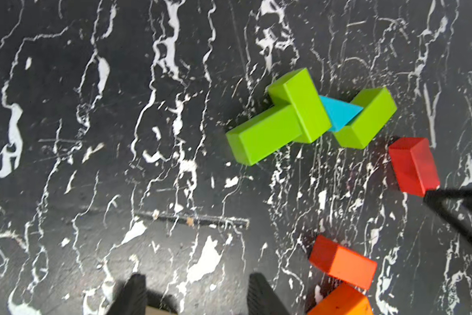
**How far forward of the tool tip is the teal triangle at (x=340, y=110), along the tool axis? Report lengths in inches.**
7.0

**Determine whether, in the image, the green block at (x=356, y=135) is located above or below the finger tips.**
Above

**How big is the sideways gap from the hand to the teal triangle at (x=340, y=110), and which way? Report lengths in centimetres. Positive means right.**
+13.6

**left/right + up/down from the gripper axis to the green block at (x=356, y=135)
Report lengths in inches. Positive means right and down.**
+6.1, +1.1

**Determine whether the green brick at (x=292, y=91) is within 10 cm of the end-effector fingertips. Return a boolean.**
False

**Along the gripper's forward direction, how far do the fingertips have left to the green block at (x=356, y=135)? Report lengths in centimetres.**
17.4

